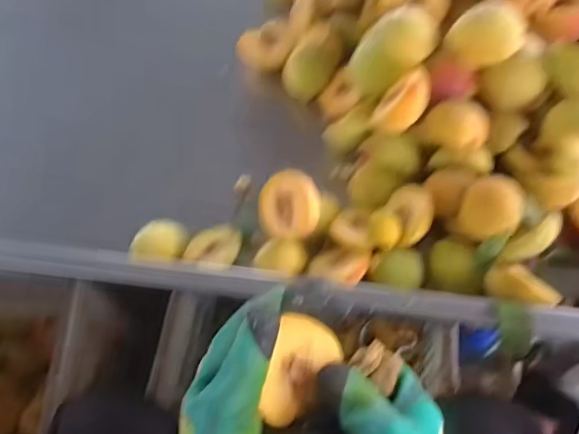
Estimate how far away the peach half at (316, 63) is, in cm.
59.0
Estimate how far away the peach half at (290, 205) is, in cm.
49.2
